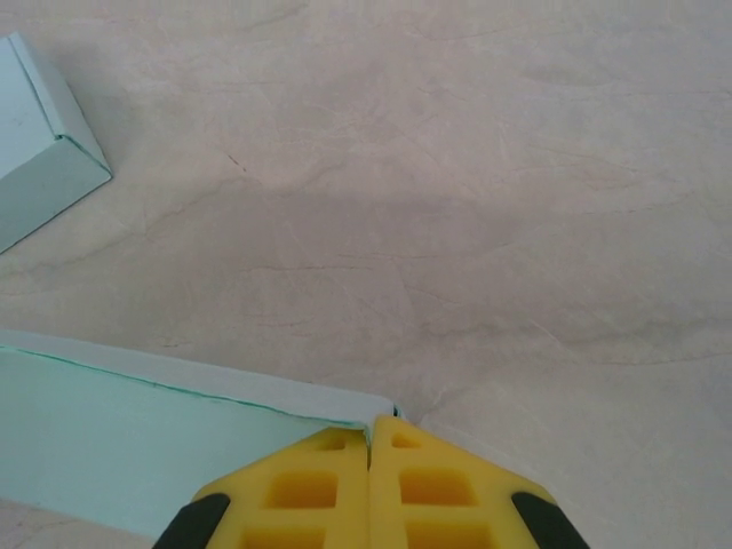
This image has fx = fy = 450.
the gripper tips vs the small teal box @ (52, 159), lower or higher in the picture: Lower.
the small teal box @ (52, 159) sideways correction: Left: 17.6 cm.
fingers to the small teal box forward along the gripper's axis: 18.4 cm.
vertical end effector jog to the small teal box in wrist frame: Up: 2.1 cm.
